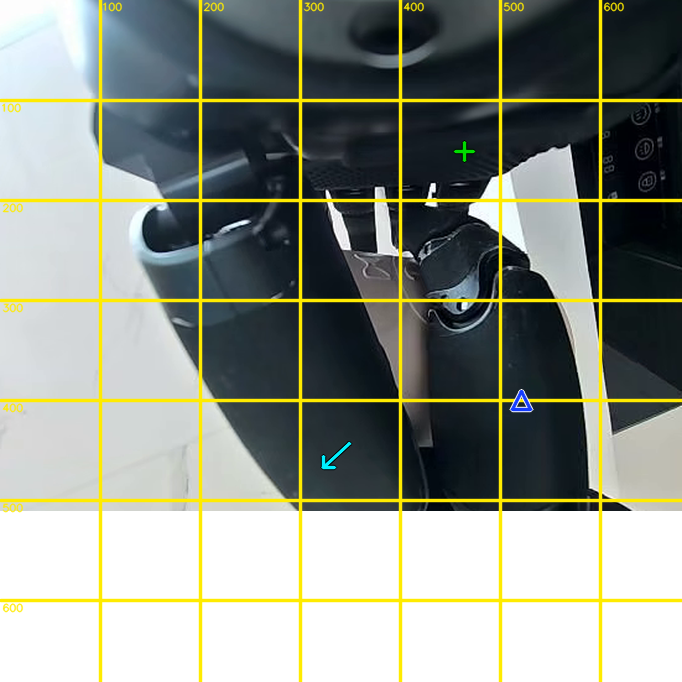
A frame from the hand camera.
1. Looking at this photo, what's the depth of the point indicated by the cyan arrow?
Roughly 7.7 cm
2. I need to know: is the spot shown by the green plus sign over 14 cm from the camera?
No
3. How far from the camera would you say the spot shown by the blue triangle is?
Roughly 10.1 cm
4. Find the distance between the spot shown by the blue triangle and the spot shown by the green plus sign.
Roughly 7.6 cm
